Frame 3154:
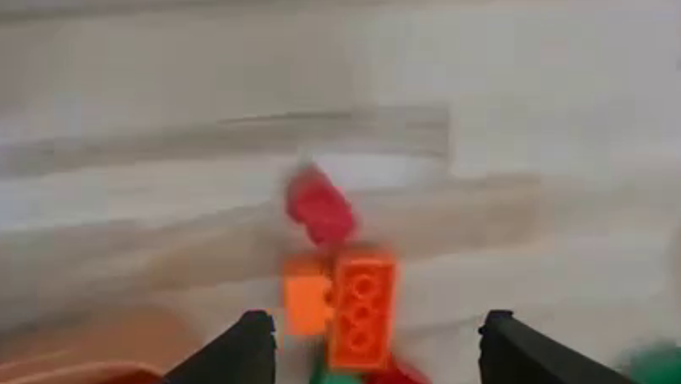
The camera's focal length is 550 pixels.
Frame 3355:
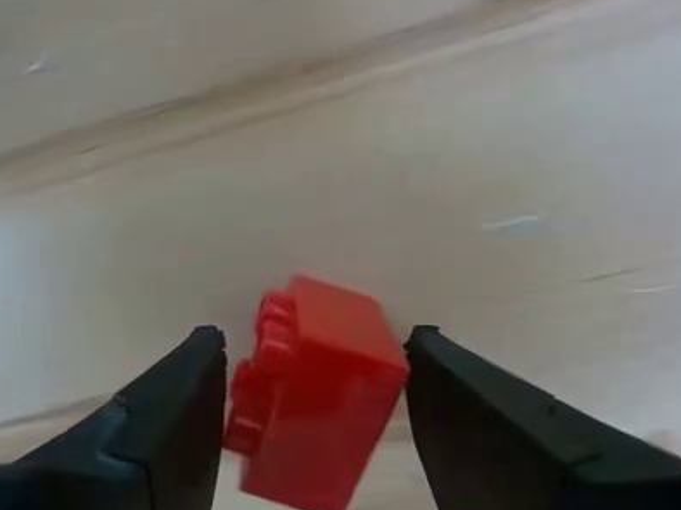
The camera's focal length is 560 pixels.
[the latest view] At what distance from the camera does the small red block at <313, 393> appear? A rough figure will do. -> 4 in.
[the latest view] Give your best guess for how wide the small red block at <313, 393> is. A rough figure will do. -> 1 in.
